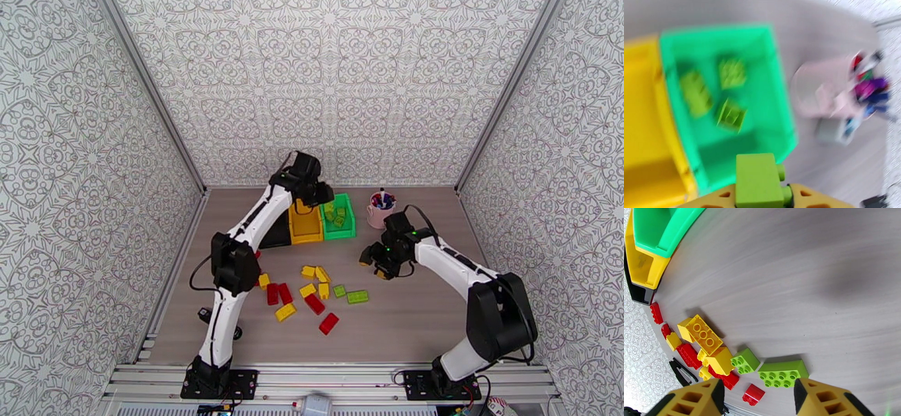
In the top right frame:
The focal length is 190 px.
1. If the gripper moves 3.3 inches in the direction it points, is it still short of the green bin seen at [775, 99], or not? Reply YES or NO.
YES
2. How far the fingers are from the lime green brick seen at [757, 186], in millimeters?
21 millimeters away.
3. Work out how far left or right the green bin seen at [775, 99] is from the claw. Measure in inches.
My estimate is 0.7 inches right.
